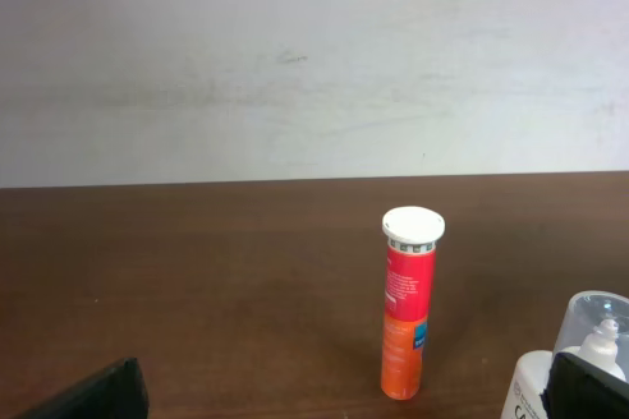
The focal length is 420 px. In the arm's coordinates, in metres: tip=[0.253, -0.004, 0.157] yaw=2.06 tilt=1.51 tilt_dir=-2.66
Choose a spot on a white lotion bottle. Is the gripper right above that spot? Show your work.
White lotion bottle: pixel (602, 340)
Where the gripper would land: below the picture
Gap right in the picture ≈ 0.108 m
Gap up in the picture ≈ 0.063 m
Picture right, in the arm's axes = (cos(yaw), sin(yaw)) = (cos(2.06), sin(2.06)) = (-0.470, 0.883)
Picture up, in the arm's axes = (-sin(yaw), cos(yaw)) = (-0.883, -0.470)
Move = gap right × picture right + gap up × picture up = 0.108 × (-0.470, 0.883) + 0.063 × (-0.883, -0.470) = (-0.106, 0.066) m
Target = tip + move = (0.253, -0.004) + (-0.106, 0.066) = (0.147, 0.062) m
Length of the move = √((-0.106)² + 0.066²) = 0.125 m
Lined up (within 0.02 m)? 0.125 ≥ 0.02, so no
